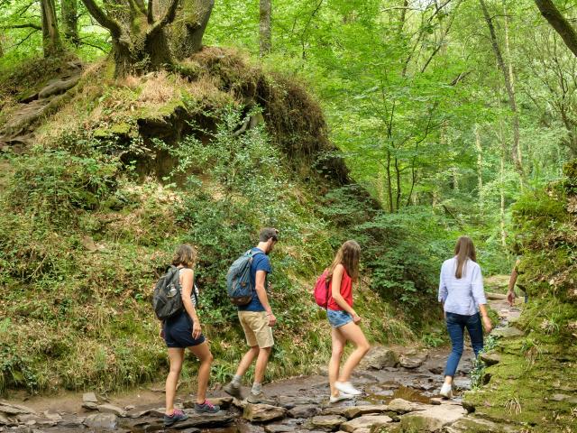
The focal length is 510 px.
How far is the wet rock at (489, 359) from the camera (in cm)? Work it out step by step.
Opposite edges: (479, 357), (500, 357)
Physical size ≈ 21.7 cm
Apparent size = 500 - 479 = 21 px
Distance from the camera = focal length * physical size / apparent size = 510 * 21.7 / 21 = 527.0 cm
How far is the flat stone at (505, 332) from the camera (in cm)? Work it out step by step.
Opposite edges: (491, 332), (523, 332)
Physical size ≈ 34.0 cm
Apparent size = 523 - 491 = 32 px
Distance from the camera = focal length * physical size / apparent size = 510 * 34.0 / 32 = 541.9 cm
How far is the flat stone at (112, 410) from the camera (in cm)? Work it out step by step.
Opposite edges: (97, 406), (127, 413)
Physical size ≈ 39.1 cm
Apparent size = sqrt((127 - 97)^2 + (413 - 406)^2) = 31 px
Distance from the camera = focal length * physical size / apparent size = 510 * 39.1 / 31 = 643.3 cm
